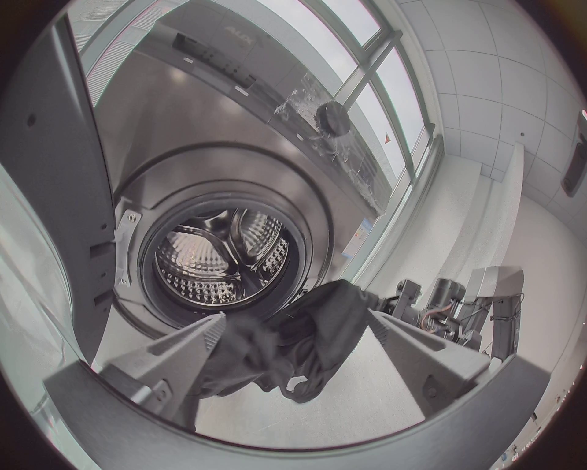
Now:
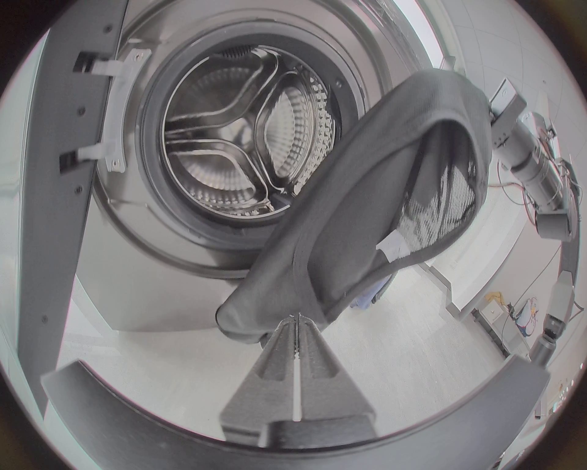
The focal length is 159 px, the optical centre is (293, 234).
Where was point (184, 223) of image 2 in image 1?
[168, 317]
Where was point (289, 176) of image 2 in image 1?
[258, 256]
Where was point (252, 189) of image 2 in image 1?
[226, 265]
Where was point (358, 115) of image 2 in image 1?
[299, 249]
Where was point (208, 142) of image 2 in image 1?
[191, 227]
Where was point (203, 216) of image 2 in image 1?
[180, 306]
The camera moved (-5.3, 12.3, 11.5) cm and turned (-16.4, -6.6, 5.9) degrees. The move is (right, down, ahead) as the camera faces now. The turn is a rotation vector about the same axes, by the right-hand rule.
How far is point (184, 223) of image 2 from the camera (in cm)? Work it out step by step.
Same point in image 1: (168, 317)
Lens distortion: too large to triangulate
Estimated depth ≈ 18.9 cm
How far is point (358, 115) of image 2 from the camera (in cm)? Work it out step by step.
Same point in image 1: (299, 249)
Lens distortion: too large to triangulate
Estimated depth ≈ 20.3 cm
